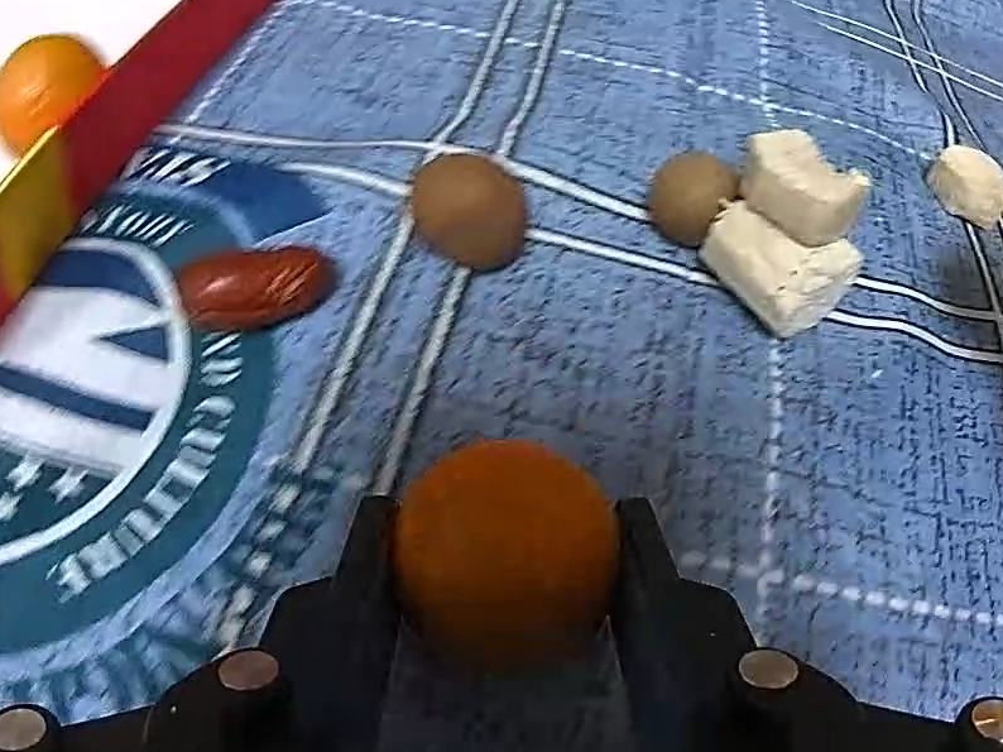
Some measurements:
Question: Before the grasp: does the brown ball at [466, 200] fit within a 1 centimeter grip aperture?
[A] No
[B] Yes
Answer: [A] No

Question: Looking at this photo, is the small beige chunk at [964, 177] or the brown ball at [466, 200] farther from where the picture was taken?
[A] the brown ball
[B] the small beige chunk
Answer: [B] the small beige chunk

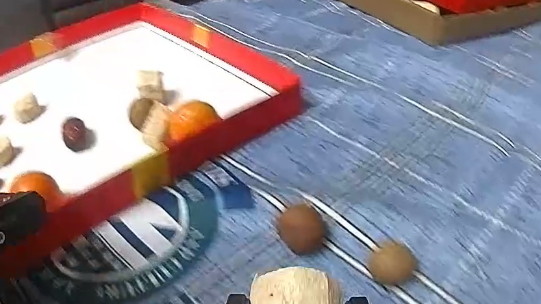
Question: Before the grasp: does the round brown fruit at [302, 231] fit within a 1.2 centimeters grip aperture?
[A] No
[B] Yes
Answer: [A] No

Question: Looking at this photo, is the orange fruit at [192, 116] or the round brown fruit at [302, 231] farther from where the picture was taken?
[A] the orange fruit
[B] the round brown fruit
Answer: [A] the orange fruit

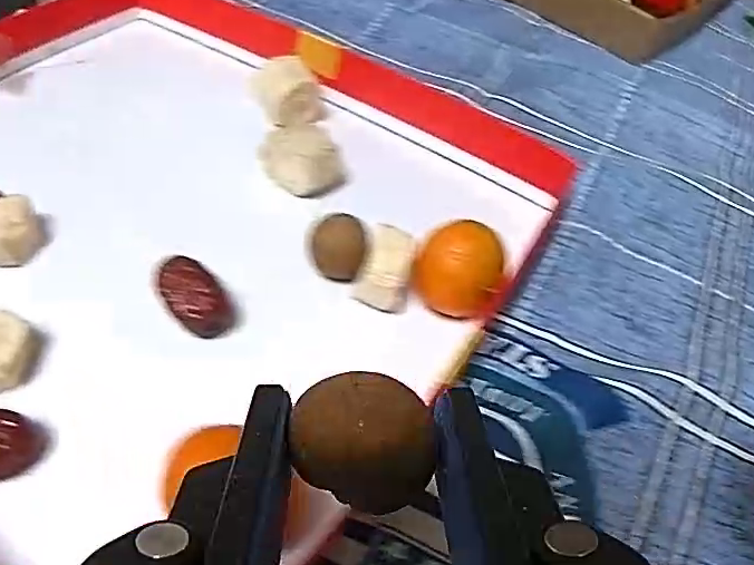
Question: Before the grasp: does the orange at [458, 271] fit within a 6 centimeters grip aperture?
[A] Yes
[B] No
Answer: [A] Yes

Question: Looking at this photo, is the dark brown round fruit at [359, 431] or the brown cardboard box at [577, 5] farther from where the picture was taken?
[A] the dark brown round fruit
[B] the brown cardboard box
Answer: [B] the brown cardboard box

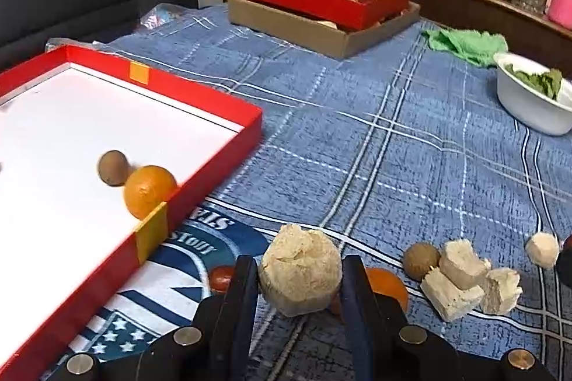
Question: Looking at this photo, is the big red tray at [60, 242] or the small beige chunk at [300, 268] farther from where the picture was taken?
[A] the small beige chunk
[B] the big red tray
Answer: [B] the big red tray

